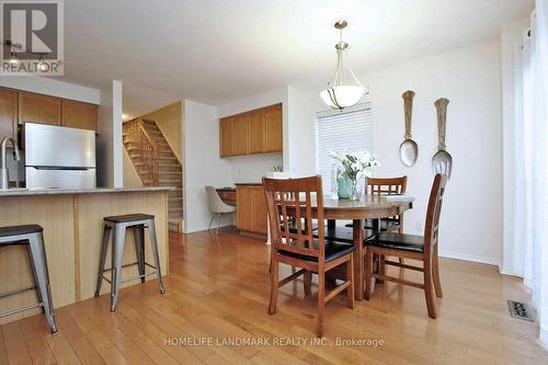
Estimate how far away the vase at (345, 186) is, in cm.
232.2
